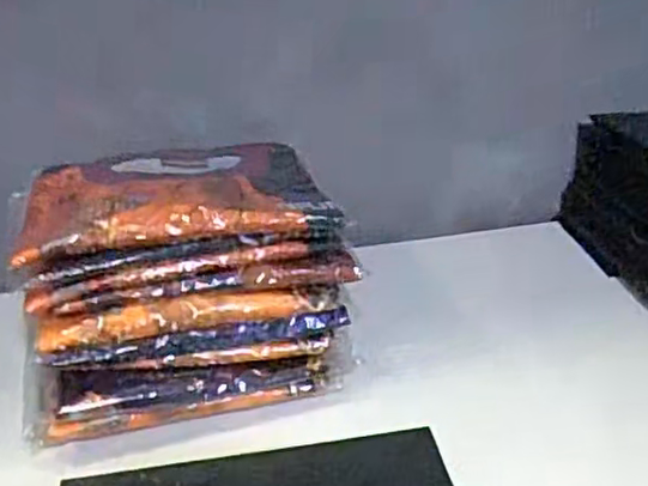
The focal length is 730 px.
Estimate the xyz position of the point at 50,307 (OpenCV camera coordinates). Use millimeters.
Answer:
(-192, 45, 516)

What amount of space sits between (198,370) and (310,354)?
0.090 meters

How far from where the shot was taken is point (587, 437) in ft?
1.922

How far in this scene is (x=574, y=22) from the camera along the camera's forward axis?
0.747 m

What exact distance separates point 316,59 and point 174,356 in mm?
325

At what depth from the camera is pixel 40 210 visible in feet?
1.916

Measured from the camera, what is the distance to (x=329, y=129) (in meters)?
0.737

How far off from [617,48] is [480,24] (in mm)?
148

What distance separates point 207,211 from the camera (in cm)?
52.2

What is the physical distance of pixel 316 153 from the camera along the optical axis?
0.739m

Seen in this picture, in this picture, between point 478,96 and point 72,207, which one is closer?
point 72,207

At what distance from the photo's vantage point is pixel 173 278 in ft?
1.765

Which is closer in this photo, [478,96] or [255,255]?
[255,255]

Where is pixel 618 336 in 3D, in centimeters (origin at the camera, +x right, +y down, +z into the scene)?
(25.7, 8.2, 63.3)

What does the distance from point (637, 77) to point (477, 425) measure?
413 millimetres

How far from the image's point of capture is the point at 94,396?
53.7 cm

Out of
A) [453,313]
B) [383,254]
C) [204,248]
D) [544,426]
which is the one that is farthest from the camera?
[383,254]

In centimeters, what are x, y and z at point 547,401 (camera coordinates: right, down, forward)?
(18.7, 13.2, 60.7)

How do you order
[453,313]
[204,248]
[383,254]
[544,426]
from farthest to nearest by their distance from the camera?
[383,254]
[453,313]
[544,426]
[204,248]

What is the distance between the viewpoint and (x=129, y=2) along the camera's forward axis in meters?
0.668

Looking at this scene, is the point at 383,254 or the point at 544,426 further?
the point at 383,254

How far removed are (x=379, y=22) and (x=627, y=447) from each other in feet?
1.450

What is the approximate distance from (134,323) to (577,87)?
0.524 meters
